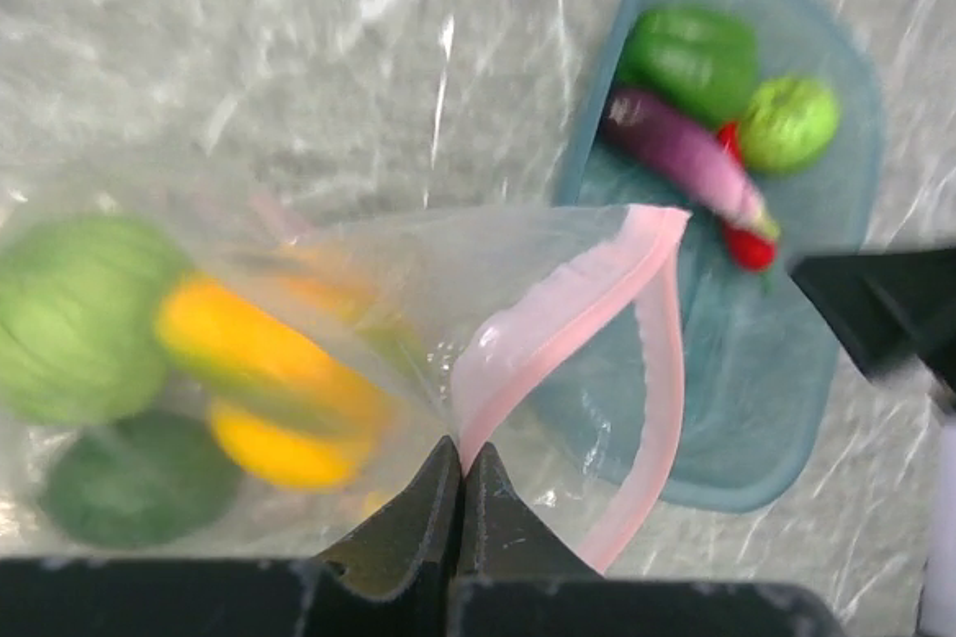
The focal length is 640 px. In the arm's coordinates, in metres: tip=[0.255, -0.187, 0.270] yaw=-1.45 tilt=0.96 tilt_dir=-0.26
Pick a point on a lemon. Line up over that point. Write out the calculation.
Lemon: pixel (285, 447)
Where the gripper would land: (314, 408)
Gap right in the image ≈ -0.010 m
Gap up in the image ≈ -0.021 m
Image right, in the arm's axes = (cos(yaw), sin(yaw)) = (cos(-1.45), sin(-1.45)) = (0.121, -0.993)
Image up, in the arm's axes = (-sin(yaw), cos(yaw)) = (0.993, 0.121)
Move = gap right · image right + gap up · image up = -0.010 · (0.121, -0.993) + (-0.021) · (0.993, 0.121) = (-0.022, 0.007) m
Target = tip + move = (0.255, -0.187) + (-0.022, 0.007) = (0.233, -0.180) m
Distance to move = √((-0.022)² + 0.007²) = 0.023 m
Already lined up (within 0.02 m)? 0.023 ≥ 0.02, so no
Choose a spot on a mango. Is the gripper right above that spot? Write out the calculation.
Mango: pixel (246, 341)
Where the gripper would land: (314, 408)
Gap right in the image ≈ -0.030 m
Gap up in the image ≈ 0.030 m
Image right, in the arm's axes = (cos(yaw), sin(yaw)) = (cos(-1.45), sin(-1.45)) = (0.121, -0.993)
Image up, in the arm's axes = (-sin(yaw), cos(yaw)) = (0.993, 0.121)
Move = gap right · image right + gap up · image up = -0.030 · (0.121, -0.993) + 0.030 · (0.993, 0.121) = (0.026, 0.033) m
Target = tip + move = (0.255, -0.187) + (0.026, 0.033) = (0.281, -0.154) m
Distance to move = √(0.026² + 0.033²) = 0.042 m
Lined up (within 0.02 m)? 0.042 ≥ 0.02, so no
